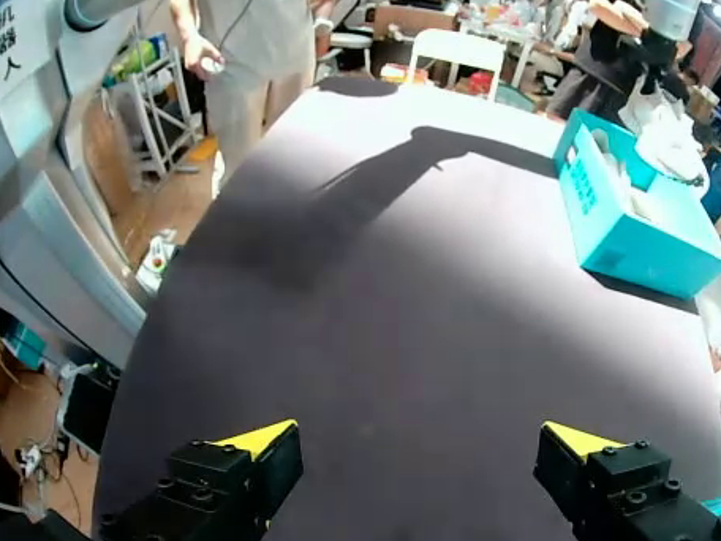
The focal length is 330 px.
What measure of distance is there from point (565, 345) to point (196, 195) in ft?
6.035

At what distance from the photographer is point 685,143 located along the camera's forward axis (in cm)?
31.6

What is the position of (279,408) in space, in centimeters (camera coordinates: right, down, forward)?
(-9.7, 15.2, 34.7)

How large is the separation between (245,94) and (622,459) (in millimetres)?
1137

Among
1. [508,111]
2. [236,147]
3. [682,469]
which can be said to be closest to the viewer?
[682,469]

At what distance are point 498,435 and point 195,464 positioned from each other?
350 mm

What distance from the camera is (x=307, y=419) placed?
0.340m

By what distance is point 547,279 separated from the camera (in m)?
0.453

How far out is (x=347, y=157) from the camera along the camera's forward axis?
62.0 cm

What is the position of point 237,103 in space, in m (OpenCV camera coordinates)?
(-0.405, -0.528, 0.913)

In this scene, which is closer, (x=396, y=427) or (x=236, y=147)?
(x=396, y=427)

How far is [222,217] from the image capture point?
527 millimetres

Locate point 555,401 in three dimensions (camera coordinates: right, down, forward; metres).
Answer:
(0.241, 0.162, 0.341)

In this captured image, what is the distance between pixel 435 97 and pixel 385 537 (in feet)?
3.122

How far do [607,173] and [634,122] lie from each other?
0.611 ft

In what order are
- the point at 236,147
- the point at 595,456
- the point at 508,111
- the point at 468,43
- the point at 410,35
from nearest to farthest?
the point at 595,456, the point at 508,111, the point at 236,147, the point at 468,43, the point at 410,35

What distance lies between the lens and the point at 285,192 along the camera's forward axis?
55.9 cm

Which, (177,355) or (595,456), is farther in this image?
(177,355)

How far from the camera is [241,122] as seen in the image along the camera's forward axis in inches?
37.68

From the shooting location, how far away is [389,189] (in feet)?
1.845

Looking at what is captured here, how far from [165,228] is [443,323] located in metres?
1.645

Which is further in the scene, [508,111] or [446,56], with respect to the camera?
[446,56]

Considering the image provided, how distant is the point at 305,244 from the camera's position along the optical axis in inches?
19.19
